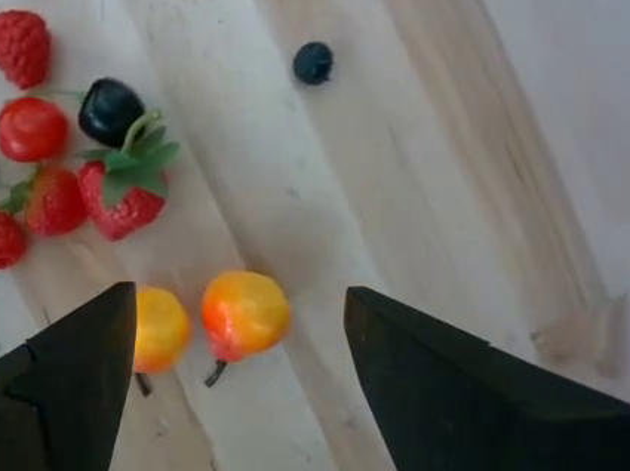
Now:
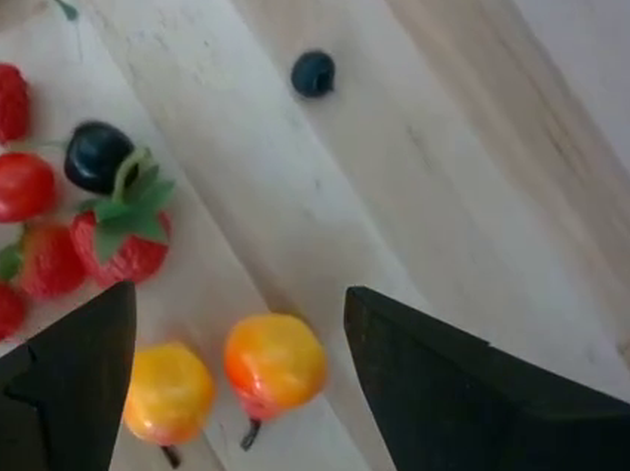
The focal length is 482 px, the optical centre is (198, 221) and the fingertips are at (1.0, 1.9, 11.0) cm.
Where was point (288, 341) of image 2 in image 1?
[259, 296]
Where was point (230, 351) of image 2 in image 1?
[208, 300]
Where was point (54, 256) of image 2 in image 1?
[60, 198]
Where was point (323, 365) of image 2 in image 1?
[287, 319]
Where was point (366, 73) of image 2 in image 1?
[360, 70]
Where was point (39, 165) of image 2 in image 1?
[55, 112]
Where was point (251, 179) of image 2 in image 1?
[245, 151]
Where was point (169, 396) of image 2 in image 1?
[149, 332]
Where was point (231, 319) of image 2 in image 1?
[212, 272]
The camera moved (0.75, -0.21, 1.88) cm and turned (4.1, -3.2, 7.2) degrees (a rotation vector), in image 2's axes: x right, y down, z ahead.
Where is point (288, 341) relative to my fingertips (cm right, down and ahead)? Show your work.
Same point in image 1: (259, 296)
Lens distortion: small
Without the rotation = (259, 296) rotated by (-4.1, 3.2, -7.2) degrees = (299, 322)
Disparity in y = 322 - 341 = -19 px
Pixels from centre = 322 - 221 = 101 px
Depth = (focal length × move down - pixels from centre × move ahead) / disparity = (482 × (-0.21) - 101 × 1.88) / (-19) = (-101.22 - 189.88) / (-19) = -291.1 / (-19) = 15.3 cm
Right of the camera = (x - centre x) × depth / focal length = (288 - 198) × 15.3 / 482 = 2.9 cm
Down from the camera = (y - centre y) × depth / focal length = (341 - 221) × 15.3 / 482 = 3.8 cm
Offset = (right, down, depth) - fingertips = (2.9, 3.8, 15.3) - (1.0, 1.9, 11.0) = (1.9, 1.9, 4.3) cm
Would the fingertips close on that exact spot? no
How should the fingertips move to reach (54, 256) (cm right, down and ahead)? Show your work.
Same point in image 1: (60, 198)
Lens distortion: small
Without the rotation = (60, 198) rotated by (-4.1, 3.2, -7.2) degrees = (89, 248)
Disparity in x = 89 - 54 = 35 px
Pixels from centre = 89 - 198 = -109 px
Depth = (focal length × move right - pixels from centre × move ahead) / disparity = (482 × 0.75 - (-109) × 1.88) / 35 = (361.5 - (-204.92)) / 35 = 566.42 / 35 = 16.2 cm
Right of the camera = (x - centre x) × depth / focal length = (54 - 198) × 16.2 / 482 = -4.8 cm
Down from the camera = (y - centre y) × depth / focal length = (256 - 221) × 16.2 / 482 = 1.2 cm
Offset = (right, down, depth) - fingertips = (-4.8, 1.2, 16.2) - (1.0, 1.9, 11.0) = (-5.8, -0.7, 5.2) cm
Would the fingertips close on that exact spot? no
